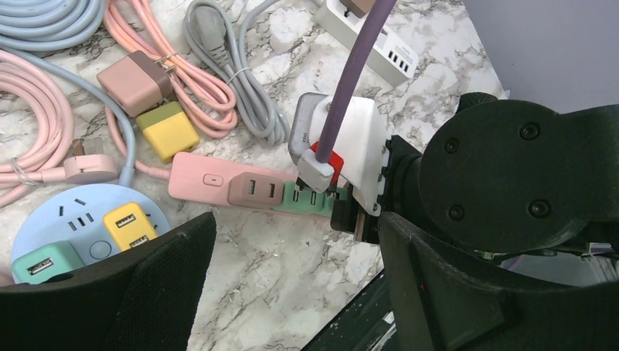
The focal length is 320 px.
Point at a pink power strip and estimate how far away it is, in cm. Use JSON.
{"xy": [203, 175], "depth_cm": 29.8}
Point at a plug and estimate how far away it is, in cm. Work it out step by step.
Pixel: (164, 123)
Endpoints: (155, 109), (180, 151)
Size in the image = sqrt((180 - 155)^2 + (151 - 109)^2) = 49 px
True size: about 4.4 cm
Depth = focal length * true size / size in the image = 320 * 4.4 / 49 = 28.7 cm
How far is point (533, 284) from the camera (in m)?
0.066
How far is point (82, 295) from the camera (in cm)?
6.2
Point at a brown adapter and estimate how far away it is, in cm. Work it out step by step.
Pixel: (134, 80)
Endpoints: (112, 98), (161, 66)
Size in the image = sqrt((161 - 112)^2 + (98 - 66)^2) = 59 px
True size: about 4.9 cm
Depth = focal length * true size / size in the image = 320 * 4.9 / 59 = 26.6 cm
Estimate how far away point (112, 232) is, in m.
0.219
